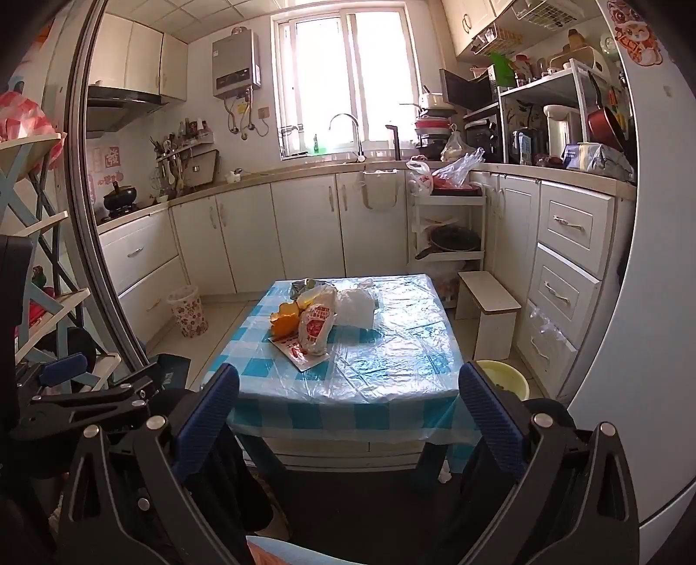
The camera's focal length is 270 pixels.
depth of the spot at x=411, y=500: 20.9 in
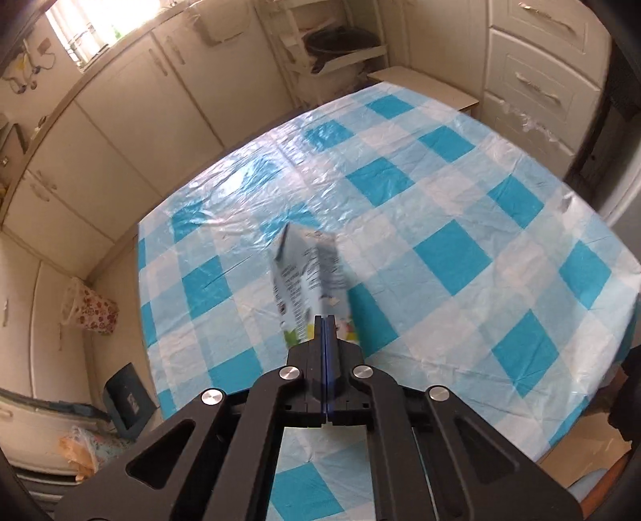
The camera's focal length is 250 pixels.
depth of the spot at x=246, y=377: 7.5 in
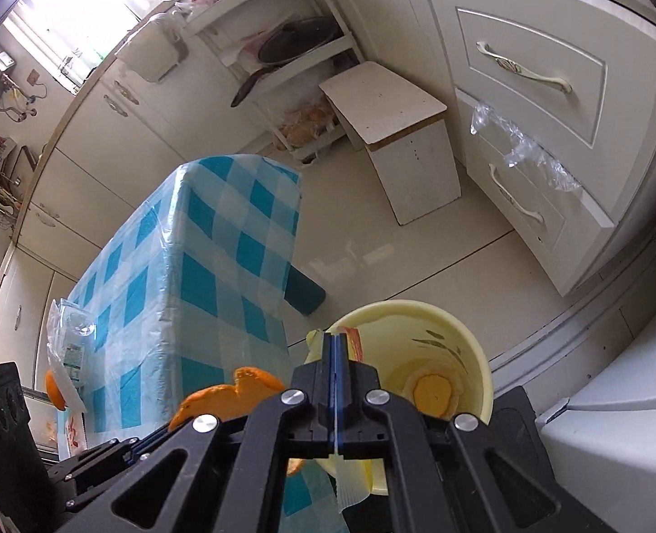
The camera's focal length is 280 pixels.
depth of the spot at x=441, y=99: 17.0 in
